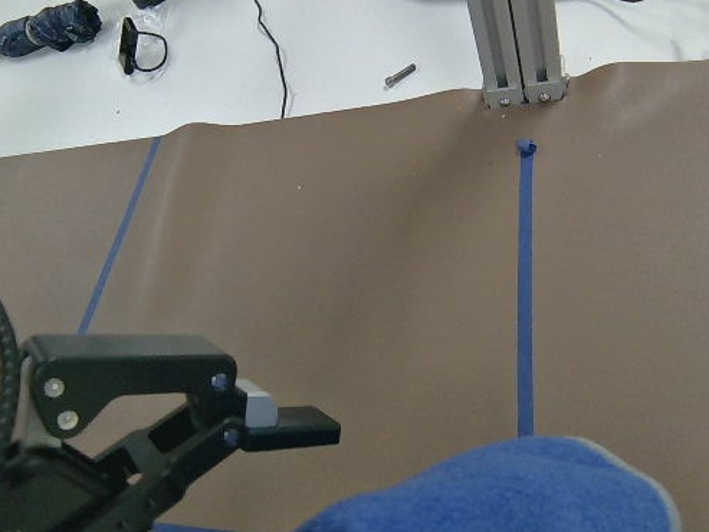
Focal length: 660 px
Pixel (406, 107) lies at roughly 24.8 inches from the camera.
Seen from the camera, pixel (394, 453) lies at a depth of 18.0 inches.
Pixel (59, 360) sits 8.3 inches from the camera.
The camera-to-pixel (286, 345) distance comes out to 20.9 inches.
